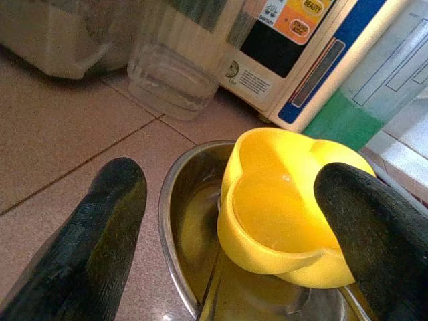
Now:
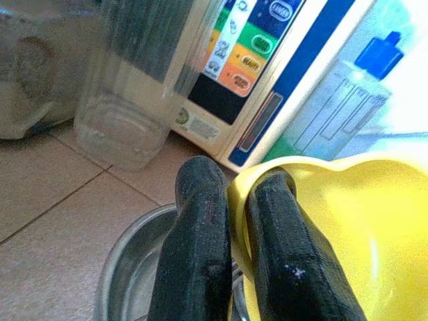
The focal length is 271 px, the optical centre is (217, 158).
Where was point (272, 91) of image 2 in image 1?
[334, 37]
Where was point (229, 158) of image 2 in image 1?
[279, 115]
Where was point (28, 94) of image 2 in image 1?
[89, 31]
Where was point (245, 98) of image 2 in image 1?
[303, 46]
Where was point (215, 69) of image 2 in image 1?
[271, 15]
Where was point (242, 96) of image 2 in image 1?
[300, 44]
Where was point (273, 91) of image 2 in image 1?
[335, 37]
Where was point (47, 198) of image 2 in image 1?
[106, 137]
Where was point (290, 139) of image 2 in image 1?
[349, 91]
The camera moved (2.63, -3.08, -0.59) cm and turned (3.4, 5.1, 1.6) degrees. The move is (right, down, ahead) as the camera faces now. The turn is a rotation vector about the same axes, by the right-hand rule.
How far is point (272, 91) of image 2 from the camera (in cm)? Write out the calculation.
Match in image 1: (334, 37)
Lens distortion: small
With the camera's turn undone = (334, 37) rotated by (-3.4, -5.1, -1.6) degrees = (301, 57)
Disparity in y = 57 − 91 = -34 px
Pixels from centre = 57 − 158 = -101 px
Depth = (focal length × move down − pixels from centre × move ahead) ÷ disparity = (271 × (-3.08) − (-101) × (-0.59)) ÷ (-34) = (-834.68 − 59.59) ÷ (-34) = -894.27 ÷ (-34) = 26.3 cm
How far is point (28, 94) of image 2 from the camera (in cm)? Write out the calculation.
Match in image 1: (89, 31)
Lens distortion: small
With the camera's turn undone = (89, 31) rotated by (-3.4, -5.1, -1.6) degrees = (59, 49)
Disparity in y = 49 − 94 = -45 px
Pixels from centre = 49 − 158 = -109 px
Depth = (focal length × move down − pixels from centre × move ahead) ÷ disparity = (271 × (-3.08) − (-109) × (-0.59)) ÷ (-45) = (-834.68 − 64.31) ÷ (-45) = -898.99 ÷ (-45) = 20.0 cm
